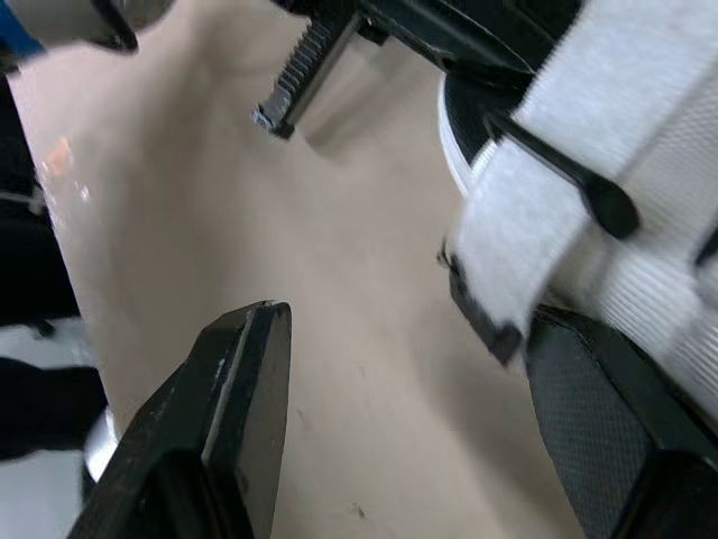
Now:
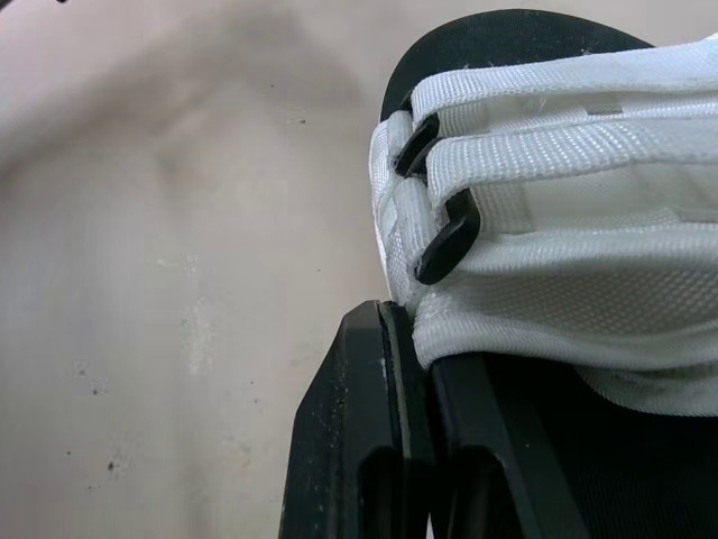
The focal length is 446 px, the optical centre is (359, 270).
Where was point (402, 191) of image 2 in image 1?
moved
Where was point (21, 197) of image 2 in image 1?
[133, 181]
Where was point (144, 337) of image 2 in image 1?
[350, 338]
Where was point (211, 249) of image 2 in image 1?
[396, 219]
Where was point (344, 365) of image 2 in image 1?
on the gripper
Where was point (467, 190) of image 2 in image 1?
moved
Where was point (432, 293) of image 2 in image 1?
moved
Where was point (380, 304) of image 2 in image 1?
on the gripper
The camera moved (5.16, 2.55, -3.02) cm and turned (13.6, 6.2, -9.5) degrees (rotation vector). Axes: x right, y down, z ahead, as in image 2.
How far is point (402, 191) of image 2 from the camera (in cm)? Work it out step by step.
In image 1: it moved, so can't triangulate
Depth by eye: about 8.1 cm
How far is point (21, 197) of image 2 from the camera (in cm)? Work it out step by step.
In image 1: (133, 181)
Lens distortion: small
Without the rotation = (133, 181) rotated by (-13.6, -6.2, 9.5) degrees = (87, 244)
Parallax in x = 87 - 21 = 66 px
Pixels from centre = 87 - 359 = -272 px
Depth = (focal length * move right - pixels from centre * move ahead) / parallax = (446 * 5.16 - (-272) * (-3.02)) / 66 = (2301.36 - 821.44) / 66 = 1479.92 / 66 = 22.4 cm
